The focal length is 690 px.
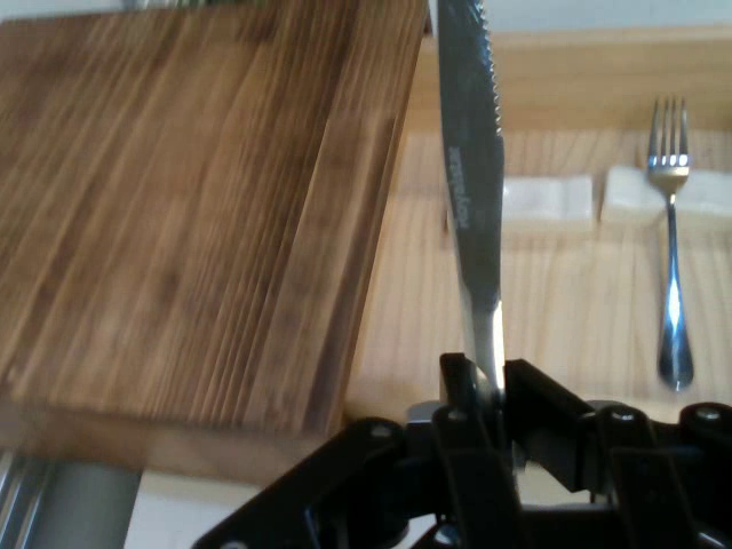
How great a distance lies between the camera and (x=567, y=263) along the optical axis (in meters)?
0.509

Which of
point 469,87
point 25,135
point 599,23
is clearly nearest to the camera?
point 469,87

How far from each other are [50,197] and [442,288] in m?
0.291

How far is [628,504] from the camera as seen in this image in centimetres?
9.9

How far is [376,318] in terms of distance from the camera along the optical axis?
520mm

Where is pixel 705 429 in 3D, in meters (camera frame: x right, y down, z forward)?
(0.065, 0.030, 0.135)

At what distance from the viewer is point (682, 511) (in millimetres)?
97

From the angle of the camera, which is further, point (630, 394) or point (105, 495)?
point (105, 495)

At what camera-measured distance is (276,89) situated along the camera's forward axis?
1.674 ft

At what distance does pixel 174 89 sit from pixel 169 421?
0.888 ft

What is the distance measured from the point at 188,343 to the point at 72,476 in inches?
8.12

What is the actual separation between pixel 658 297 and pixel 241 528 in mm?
435

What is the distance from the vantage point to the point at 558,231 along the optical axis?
0.518m

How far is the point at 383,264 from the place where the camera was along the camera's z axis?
544 millimetres

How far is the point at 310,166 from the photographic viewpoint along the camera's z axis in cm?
46.4

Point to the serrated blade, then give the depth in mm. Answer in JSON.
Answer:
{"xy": [471, 195], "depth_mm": 162}

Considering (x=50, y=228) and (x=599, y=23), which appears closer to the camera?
(x=50, y=228)

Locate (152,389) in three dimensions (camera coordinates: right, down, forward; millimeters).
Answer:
(-123, 67, 399)
